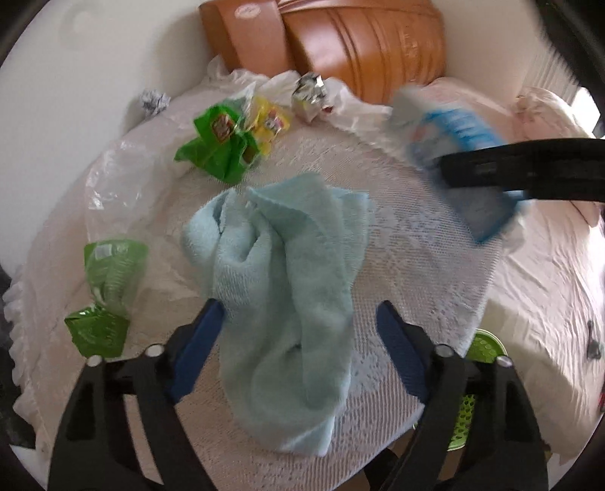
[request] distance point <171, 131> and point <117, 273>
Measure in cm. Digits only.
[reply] 24.6
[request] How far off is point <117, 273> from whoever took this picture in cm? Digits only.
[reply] 14.9
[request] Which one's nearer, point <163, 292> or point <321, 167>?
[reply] point <163, 292>
